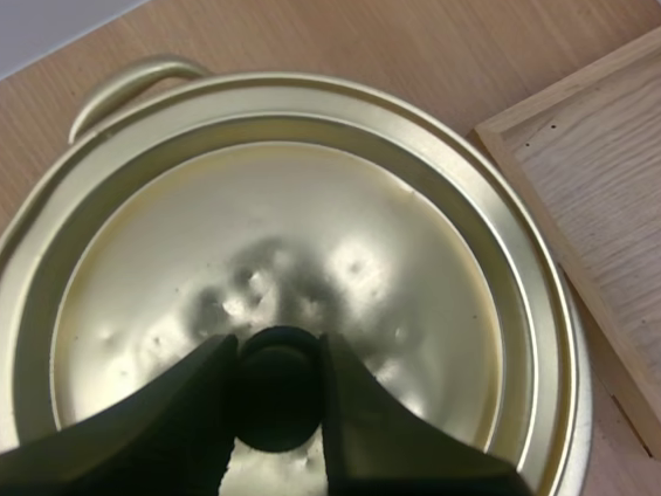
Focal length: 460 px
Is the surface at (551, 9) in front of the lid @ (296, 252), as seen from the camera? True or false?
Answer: False
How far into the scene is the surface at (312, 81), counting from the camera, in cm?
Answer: I'd estimate 13.4 cm.
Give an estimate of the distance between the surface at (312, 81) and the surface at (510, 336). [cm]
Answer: Roughly 9.8 cm.
